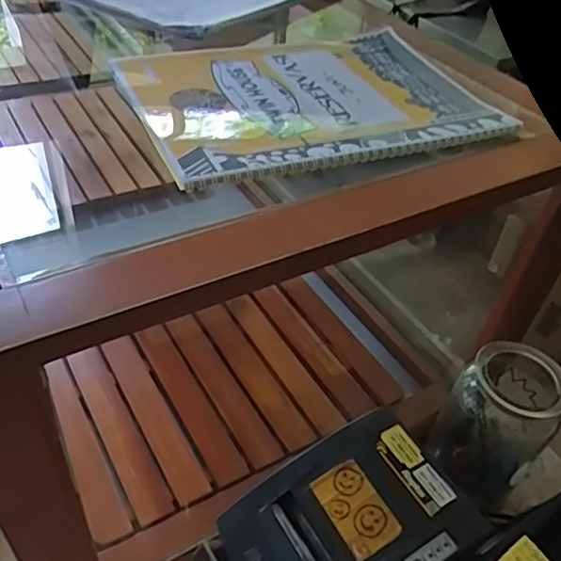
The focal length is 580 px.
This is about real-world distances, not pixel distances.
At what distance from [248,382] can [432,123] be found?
0.353m

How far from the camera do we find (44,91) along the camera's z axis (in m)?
1.338

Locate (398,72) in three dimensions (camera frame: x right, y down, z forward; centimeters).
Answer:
(11.5, -20.3, 56.2)

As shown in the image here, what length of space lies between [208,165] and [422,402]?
1.543 feet

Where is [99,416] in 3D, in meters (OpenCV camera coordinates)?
(-0.201, 0.151, 0.639)

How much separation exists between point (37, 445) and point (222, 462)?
1.081 feet

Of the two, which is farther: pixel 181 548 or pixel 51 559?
pixel 181 548

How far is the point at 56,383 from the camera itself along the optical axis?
2.042 ft

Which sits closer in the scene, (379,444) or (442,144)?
(442,144)

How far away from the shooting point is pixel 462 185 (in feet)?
1.349

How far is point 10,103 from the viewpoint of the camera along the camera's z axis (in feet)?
4.313

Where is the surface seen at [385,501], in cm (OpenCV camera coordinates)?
(9.1, 19.2, 50.0)

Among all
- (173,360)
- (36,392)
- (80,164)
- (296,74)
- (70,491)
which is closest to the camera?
(36,392)

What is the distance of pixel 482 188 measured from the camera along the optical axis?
416 millimetres

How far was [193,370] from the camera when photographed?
660 millimetres

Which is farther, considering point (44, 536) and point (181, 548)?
point (181, 548)

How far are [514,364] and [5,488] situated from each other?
522 mm

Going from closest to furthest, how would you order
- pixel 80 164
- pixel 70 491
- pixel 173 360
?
1. pixel 70 491
2. pixel 173 360
3. pixel 80 164

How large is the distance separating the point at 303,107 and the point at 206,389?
1.126 feet

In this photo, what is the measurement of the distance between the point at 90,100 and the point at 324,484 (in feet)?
3.514

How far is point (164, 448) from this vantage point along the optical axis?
642mm

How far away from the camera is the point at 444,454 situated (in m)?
0.690

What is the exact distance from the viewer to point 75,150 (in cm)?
117.6
